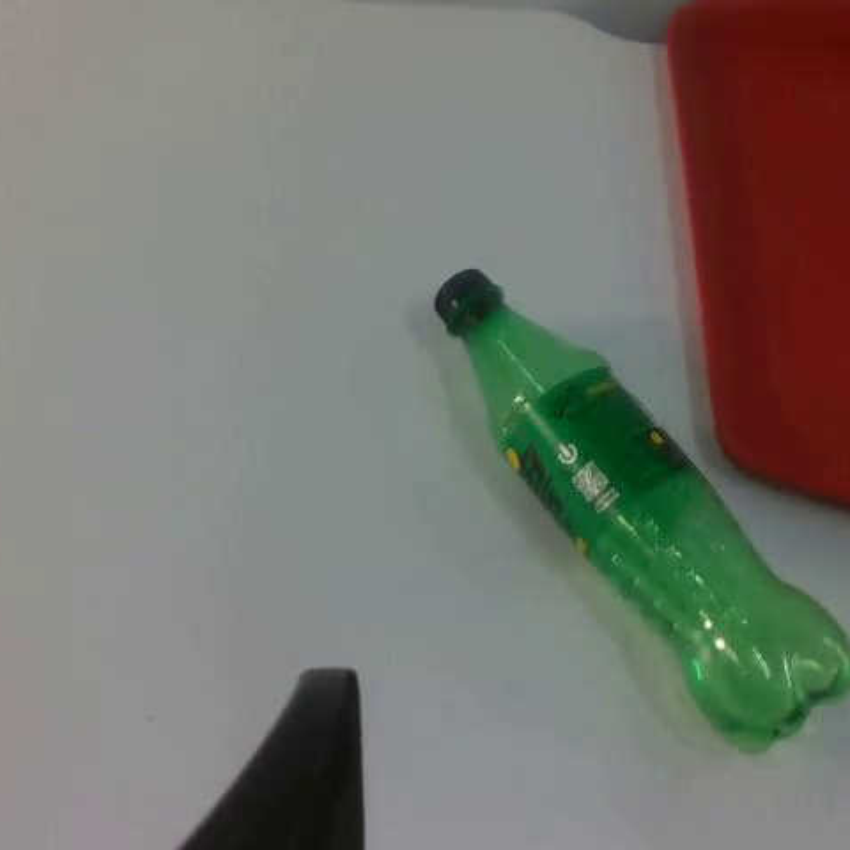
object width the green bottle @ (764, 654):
5.4cm
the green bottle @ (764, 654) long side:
23.7cm
